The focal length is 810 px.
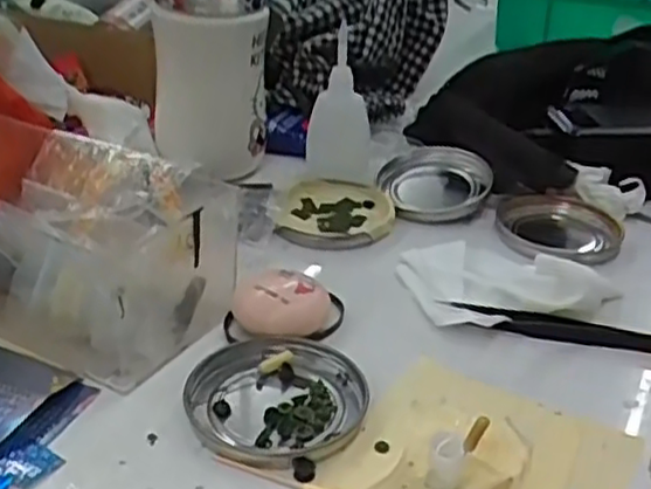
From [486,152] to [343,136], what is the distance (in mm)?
101

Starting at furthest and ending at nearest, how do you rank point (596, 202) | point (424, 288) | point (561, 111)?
point (561, 111) > point (596, 202) > point (424, 288)

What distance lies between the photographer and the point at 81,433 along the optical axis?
13.49 inches

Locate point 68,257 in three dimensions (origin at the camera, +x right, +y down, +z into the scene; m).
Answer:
(-0.109, 0.006, 0.344)

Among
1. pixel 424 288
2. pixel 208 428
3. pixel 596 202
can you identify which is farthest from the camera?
pixel 596 202

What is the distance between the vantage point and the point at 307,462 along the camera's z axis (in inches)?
12.86

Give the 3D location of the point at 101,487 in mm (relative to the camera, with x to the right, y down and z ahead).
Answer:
(-88, 95, 318)

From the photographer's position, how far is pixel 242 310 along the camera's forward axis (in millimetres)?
404

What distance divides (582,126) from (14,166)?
1.252 ft

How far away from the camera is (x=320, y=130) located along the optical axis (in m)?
0.561

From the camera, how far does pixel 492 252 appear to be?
1.602ft

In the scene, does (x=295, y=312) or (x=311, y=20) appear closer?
(x=295, y=312)

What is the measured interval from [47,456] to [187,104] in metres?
0.279

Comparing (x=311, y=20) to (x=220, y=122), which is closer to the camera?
(x=220, y=122)

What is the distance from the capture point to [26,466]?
12.77 inches

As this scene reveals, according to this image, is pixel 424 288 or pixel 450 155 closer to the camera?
pixel 424 288

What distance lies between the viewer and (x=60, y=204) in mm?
441

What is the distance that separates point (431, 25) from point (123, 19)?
0.853ft

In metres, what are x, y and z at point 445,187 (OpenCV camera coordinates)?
(0.087, -0.041, 0.579)

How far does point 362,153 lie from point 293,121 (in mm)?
71

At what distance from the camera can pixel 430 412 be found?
1.025 feet

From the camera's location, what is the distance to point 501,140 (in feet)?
1.757

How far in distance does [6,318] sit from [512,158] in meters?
0.332
